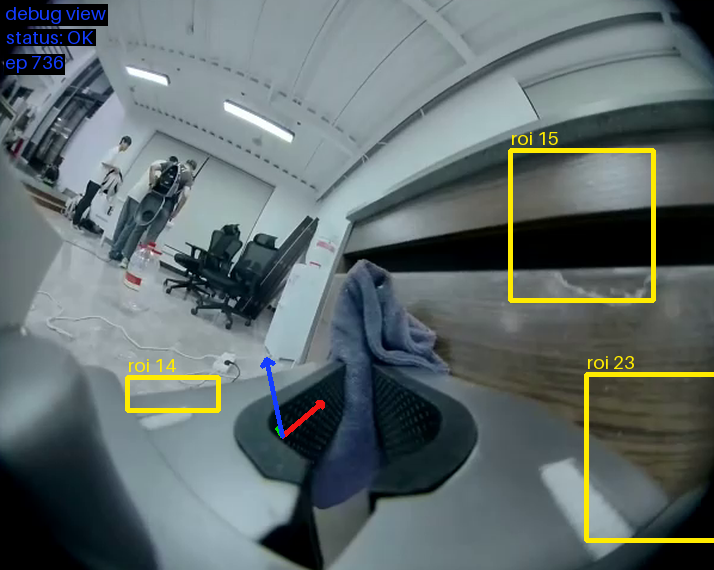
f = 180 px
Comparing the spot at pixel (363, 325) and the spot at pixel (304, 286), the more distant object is the spot at pixel (304, 286).
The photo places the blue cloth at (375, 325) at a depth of 0.3 ft.
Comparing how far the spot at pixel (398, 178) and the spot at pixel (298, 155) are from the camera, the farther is the spot at pixel (298, 155).
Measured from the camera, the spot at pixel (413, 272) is 0.4 ft away.
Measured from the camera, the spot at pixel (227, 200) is 8.9 ft away.
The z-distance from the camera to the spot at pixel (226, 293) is 5.2 ft.
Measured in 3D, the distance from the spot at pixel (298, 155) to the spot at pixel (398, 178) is 7.4 ft.
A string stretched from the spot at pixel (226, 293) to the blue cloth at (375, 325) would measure 6.6 ft.
